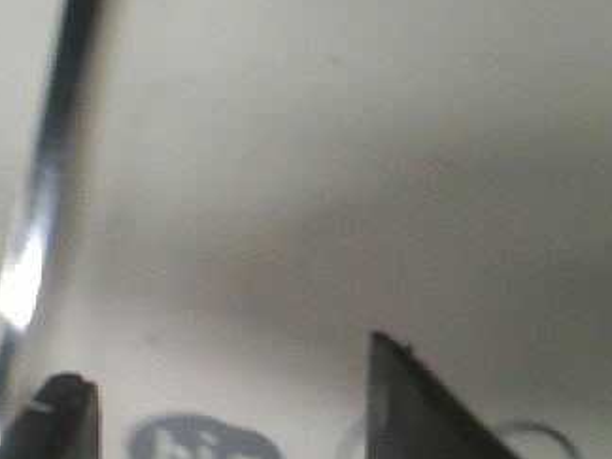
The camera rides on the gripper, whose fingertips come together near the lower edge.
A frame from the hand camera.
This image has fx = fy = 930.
sideways move needed to align with the fork at (67, 91)?
Answer: left: 3.2 cm
How far to go forward till I'm level with the fork at (67, 91)?
Answer: 7.1 cm
Determine, in the wrist camera frame, whether the TCP must shift up or down to point straight at the fork at (67, 91).
Answer: up
